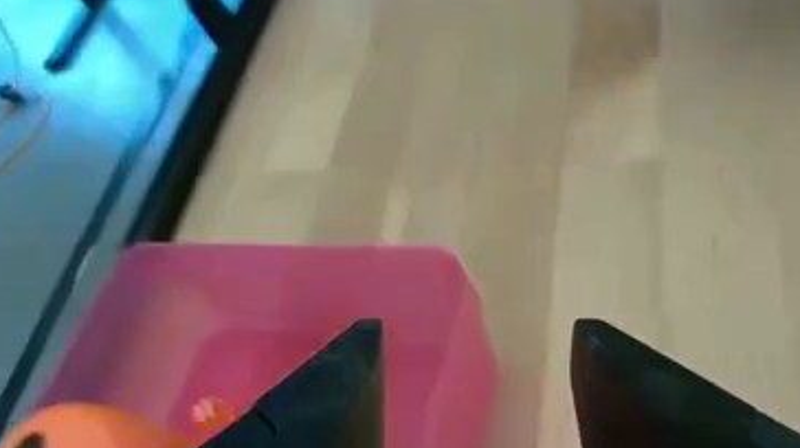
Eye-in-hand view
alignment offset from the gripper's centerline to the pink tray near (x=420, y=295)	left 0.4 cm, then down 7.7 cm
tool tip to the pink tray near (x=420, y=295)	19.6 cm
